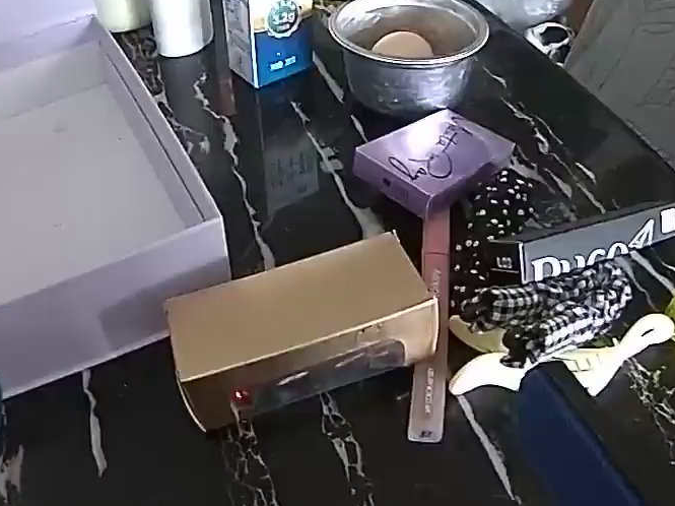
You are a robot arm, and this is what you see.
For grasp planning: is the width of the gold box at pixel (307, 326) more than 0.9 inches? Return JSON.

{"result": true}

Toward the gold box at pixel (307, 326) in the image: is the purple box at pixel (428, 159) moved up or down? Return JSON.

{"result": "down"}

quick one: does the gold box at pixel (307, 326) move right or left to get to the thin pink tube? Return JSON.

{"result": "right"}

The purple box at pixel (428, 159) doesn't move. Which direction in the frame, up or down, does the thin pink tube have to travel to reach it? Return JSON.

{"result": "up"}

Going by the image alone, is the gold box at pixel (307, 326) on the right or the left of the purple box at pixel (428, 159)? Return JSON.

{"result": "left"}

